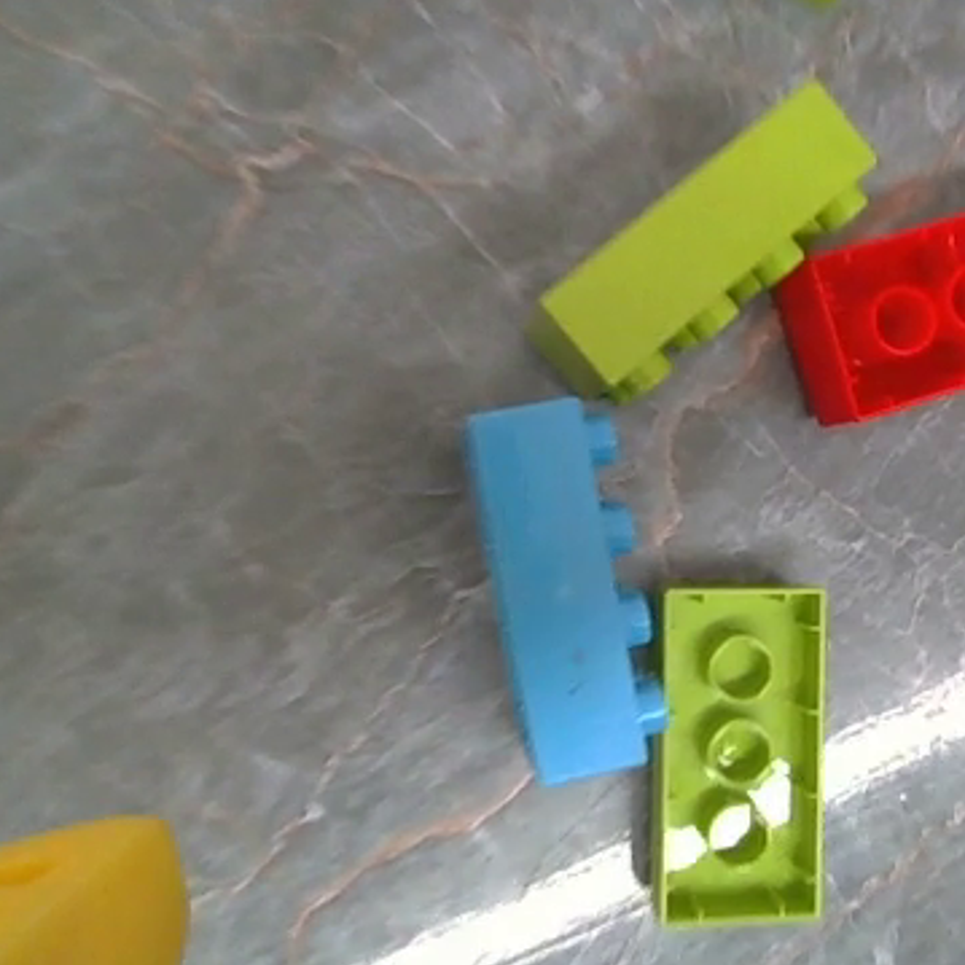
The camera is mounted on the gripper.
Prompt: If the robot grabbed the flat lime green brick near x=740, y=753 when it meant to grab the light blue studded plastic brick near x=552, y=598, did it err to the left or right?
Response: right

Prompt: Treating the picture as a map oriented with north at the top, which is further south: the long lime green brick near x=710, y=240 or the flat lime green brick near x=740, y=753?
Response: the flat lime green brick

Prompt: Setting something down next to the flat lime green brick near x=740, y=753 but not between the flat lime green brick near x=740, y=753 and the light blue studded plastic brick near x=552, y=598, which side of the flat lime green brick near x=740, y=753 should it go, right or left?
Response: right

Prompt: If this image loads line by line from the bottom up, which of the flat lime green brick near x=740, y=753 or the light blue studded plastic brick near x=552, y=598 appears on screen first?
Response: the flat lime green brick

